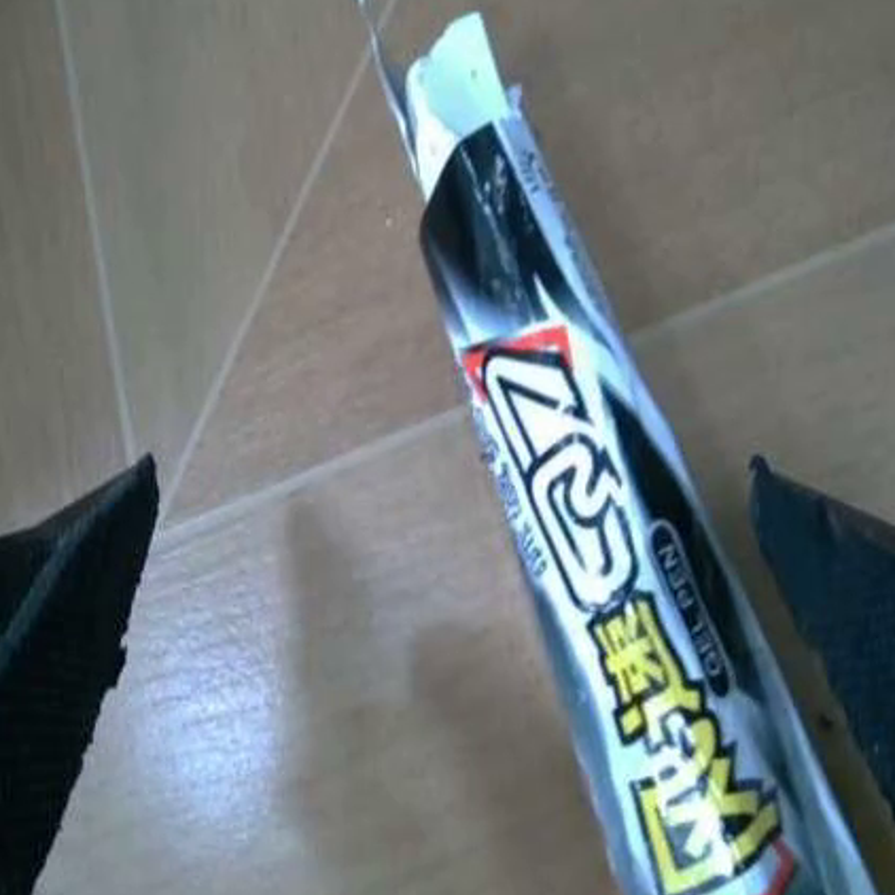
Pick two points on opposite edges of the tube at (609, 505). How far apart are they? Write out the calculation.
Real size ≈ 3.5 cm
Edges: (515, 547), (687, 471)
Apparent size = √((687 - 515)² + (547 - 471)²) = 188 px
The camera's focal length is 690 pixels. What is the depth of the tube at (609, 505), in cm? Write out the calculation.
Depth = focal length · real size / apparent size = 690 · 3.5 / 188 = 12.8 cm
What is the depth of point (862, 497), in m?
0.161
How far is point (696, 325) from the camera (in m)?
0.172
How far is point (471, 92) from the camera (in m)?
0.142
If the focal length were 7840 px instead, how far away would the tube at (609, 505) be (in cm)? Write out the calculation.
Depth = focal length · real size / apparent size = 7840 · 3.5 / 188 = 146.0 cm
